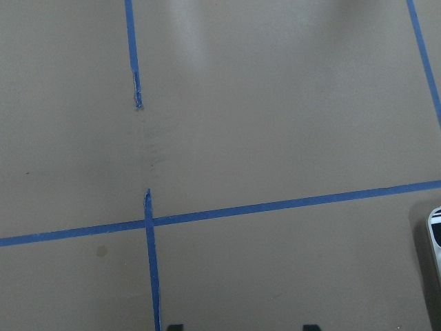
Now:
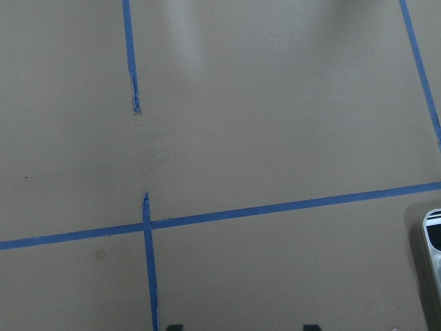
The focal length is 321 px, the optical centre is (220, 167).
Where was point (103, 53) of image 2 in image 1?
[105, 48]
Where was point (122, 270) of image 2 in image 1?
[124, 267]
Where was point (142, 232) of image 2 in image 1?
[144, 229]
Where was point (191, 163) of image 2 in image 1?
[194, 159]
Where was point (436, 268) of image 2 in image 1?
[440, 267]
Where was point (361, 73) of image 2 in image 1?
[366, 69]
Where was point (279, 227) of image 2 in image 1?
[282, 225]
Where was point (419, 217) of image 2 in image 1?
[424, 215]
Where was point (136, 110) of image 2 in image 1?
[138, 106]
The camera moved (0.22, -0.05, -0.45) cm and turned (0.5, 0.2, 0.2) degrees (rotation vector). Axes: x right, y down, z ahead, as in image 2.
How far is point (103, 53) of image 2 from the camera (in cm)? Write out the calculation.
Match in image 1: (105, 48)
Lens distortion: small
With the camera's turn undone = (105, 48) rotated by (-0.5, -0.2, -0.2) degrees = (104, 51)
Parallax in y = 51 - 53 = -2 px, too small to triangulate
Estimated depth ≈ 43.8 cm
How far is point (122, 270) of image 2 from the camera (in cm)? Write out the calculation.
Match in image 1: (124, 267)
Lens distortion: small
With the camera's turn undone = (124, 267) rotated by (-0.5, -0.2, -0.2) degrees = (123, 271)
Parallax in x = 123 - 122 = 1 px, too small to triangulate
Estimated depth ≈ 38.9 cm
